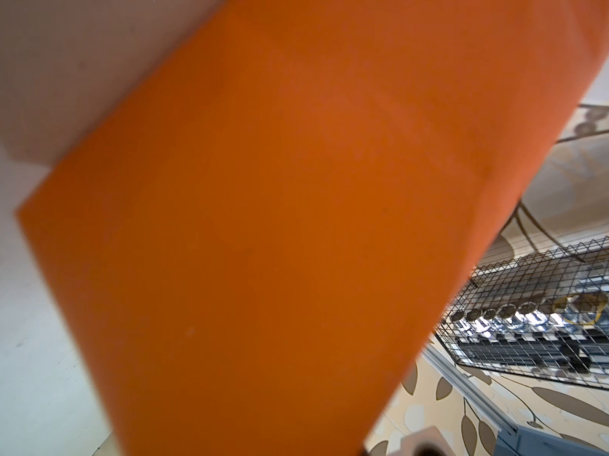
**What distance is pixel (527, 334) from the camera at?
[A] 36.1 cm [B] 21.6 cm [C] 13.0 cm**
A

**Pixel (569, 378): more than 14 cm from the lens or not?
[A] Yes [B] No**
A

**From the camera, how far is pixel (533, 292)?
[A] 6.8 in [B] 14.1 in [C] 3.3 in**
B

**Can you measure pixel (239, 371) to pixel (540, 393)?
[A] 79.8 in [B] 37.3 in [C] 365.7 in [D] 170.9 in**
B

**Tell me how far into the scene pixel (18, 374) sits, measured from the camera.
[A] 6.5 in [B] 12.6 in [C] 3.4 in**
C

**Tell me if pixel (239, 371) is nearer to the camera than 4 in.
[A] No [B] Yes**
B

